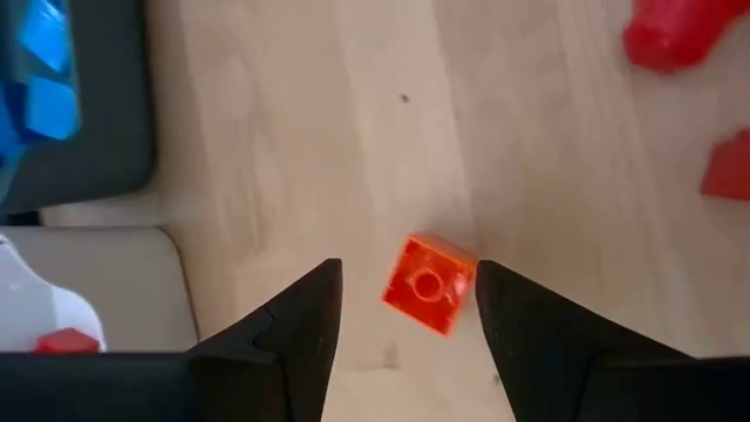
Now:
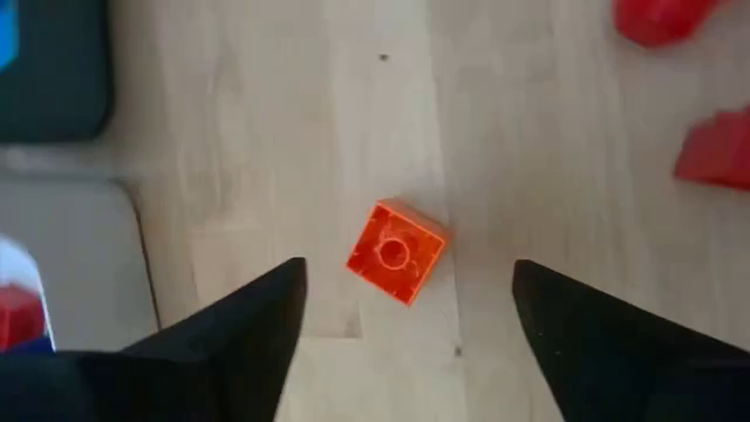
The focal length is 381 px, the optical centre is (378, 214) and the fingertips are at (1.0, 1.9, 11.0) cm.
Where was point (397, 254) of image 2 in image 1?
[431, 287]
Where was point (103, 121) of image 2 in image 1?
[148, 174]
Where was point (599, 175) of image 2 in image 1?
[623, 198]
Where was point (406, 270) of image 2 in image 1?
[440, 301]
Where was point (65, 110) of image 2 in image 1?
[115, 168]
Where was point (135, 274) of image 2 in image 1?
[181, 316]
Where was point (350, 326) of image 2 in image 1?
[389, 357]
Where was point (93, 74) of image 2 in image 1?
[138, 133]
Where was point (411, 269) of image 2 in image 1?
[445, 299]
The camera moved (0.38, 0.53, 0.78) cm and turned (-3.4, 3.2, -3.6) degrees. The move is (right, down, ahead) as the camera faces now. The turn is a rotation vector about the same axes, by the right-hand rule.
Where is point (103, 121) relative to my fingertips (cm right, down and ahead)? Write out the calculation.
Match in image 1: (148, 174)
Lens distortion: small
Without the rotation = (148, 174) rotated by (3.4, -3.2, 3.6) degrees = (119, 133)
Parallax in x = 119 - 103 = 16 px
Pixels from centre = 119 - 378 = -259 px
Depth = (focal length * move right - pixels from centre * move ahead) / parallax = (381 * 0.38 - (-259) * 0.78) / 16 = (144.78 - (-202.02)) / 16 = 346.8 / 16 = 21.7 cm
Right of the camera ≈ -15.9 cm
Down from the camera ≈ -5.4 cm
From the fingertips = (right, down, depth) - fingertips = (-15.9, -5.4, 21.7) - (1.0, 1.9, 11.0) = (-16.9, -7.3, 10.7) cm
Is that point where the fingertips would close? no
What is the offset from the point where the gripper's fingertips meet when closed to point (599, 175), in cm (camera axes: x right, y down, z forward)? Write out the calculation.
Match in image 1: (623, 198)
Lens distortion: small
Without the rotation = (623, 198) rotated by (3.4, -3.2, 3.6) degrees = (596, 191)
Parallax in y = 191 - 175 = 16 px
Pixels from centre = 191 - 214 = -23 px
Depth = (focal length * move down - pixels from centre * move ahead) / parallax = (381 * 0.53 - (-23) * 0.78) / 16 = (201.93 - (-17.94)) / 16 = 219.87 / 16 = 13.7 cm
Right of the camera = (x - centre x) * depth / focal length = (599 - 378) * 13.7 / 381 = 7.9 cm
Down from the camera = (y - centre y) * depth / focal length = (175 - 214) * 13.7 / 381 = -1.4 cm
From the fingertips = (right, down, depth) - fingertips = (7.9, -1.4, 13.7) - (1.0, 1.9, 11.0) = (6.9, -3.3, 2.7) cm
Is that point where the fingertips would close? no
